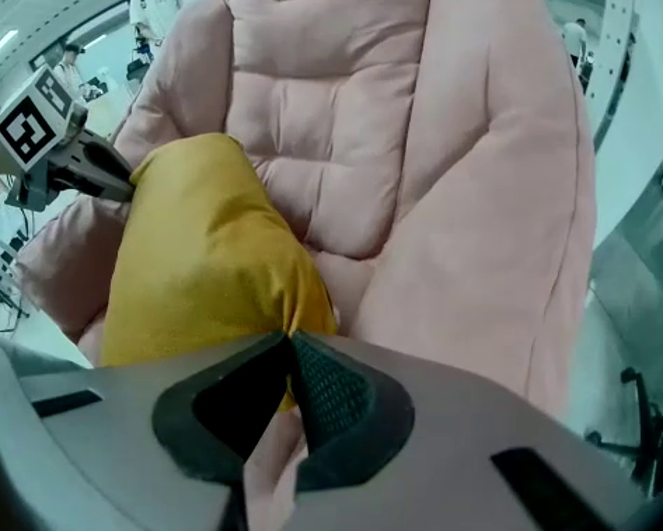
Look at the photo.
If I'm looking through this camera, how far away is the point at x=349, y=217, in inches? approximately 11.9 in
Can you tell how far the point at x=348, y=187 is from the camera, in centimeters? approximately 29.6 cm
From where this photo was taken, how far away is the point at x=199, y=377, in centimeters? approximately 6.1 cm
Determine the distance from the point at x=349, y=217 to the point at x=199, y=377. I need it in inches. approximately 10.8 in
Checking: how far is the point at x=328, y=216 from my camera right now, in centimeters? approximately 31.9 cm
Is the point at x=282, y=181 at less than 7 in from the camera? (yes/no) no
